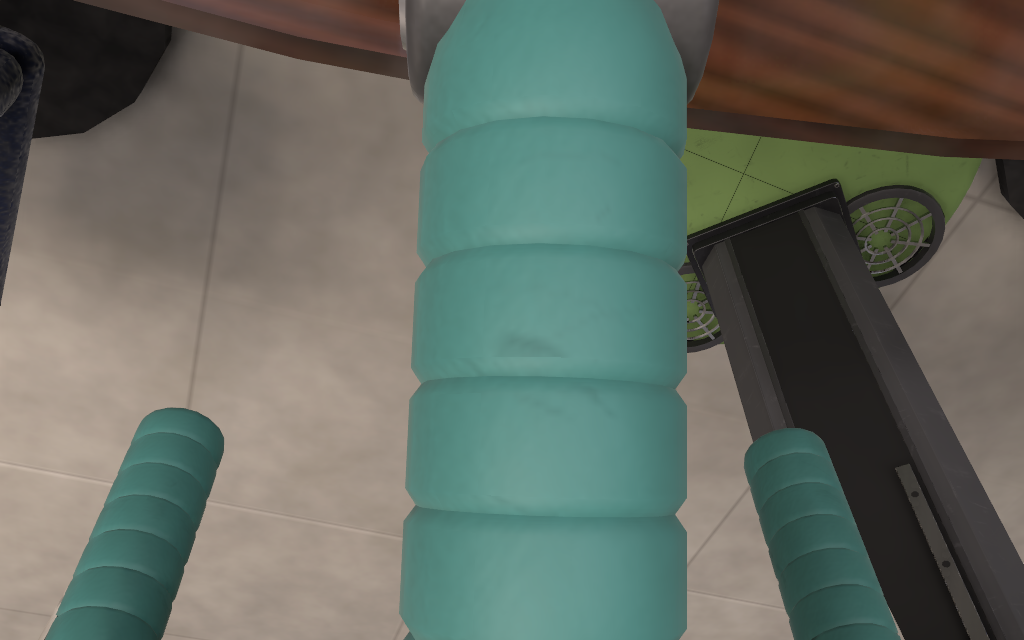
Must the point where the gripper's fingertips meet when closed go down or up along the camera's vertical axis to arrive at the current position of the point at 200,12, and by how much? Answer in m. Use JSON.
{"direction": "up", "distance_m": 0.107}

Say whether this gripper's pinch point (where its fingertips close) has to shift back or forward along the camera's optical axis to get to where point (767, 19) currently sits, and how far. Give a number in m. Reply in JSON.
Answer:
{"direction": "forward", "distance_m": 0.181}

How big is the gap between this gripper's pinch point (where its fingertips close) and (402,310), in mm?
1238

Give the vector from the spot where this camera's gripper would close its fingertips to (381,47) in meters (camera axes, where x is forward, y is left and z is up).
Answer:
(0.191, 0.045, 0.096)

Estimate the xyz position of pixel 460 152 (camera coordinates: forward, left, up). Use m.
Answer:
(0.042, 0.002, 0.008)

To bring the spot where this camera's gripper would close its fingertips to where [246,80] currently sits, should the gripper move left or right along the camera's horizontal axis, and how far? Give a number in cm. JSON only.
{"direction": "left", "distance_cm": 33.0}

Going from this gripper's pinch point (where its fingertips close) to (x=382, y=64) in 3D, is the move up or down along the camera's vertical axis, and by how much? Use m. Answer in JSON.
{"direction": "up", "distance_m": 0.092}

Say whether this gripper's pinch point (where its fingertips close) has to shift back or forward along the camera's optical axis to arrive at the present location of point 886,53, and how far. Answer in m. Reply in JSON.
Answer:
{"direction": "forward", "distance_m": 0.190}

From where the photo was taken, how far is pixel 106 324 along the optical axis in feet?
4.490

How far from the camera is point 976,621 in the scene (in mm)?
576

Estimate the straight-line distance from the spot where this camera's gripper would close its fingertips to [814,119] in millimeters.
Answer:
254

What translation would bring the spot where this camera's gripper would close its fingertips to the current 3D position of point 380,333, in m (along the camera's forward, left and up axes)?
(1.257, 0.203, -0.023)

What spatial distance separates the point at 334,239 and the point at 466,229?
126.0 cm

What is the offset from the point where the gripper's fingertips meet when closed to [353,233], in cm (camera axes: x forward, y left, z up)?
(113.3, 22.3, 12.1)

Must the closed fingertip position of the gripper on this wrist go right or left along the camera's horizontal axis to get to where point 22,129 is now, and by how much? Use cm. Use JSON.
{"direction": "left", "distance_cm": 33.4}

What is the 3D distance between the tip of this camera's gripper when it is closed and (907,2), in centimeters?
25.1

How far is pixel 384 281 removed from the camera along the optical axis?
1321 mm

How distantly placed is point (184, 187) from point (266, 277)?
177 mm

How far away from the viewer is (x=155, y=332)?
4.528 ft

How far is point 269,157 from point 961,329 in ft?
3.532
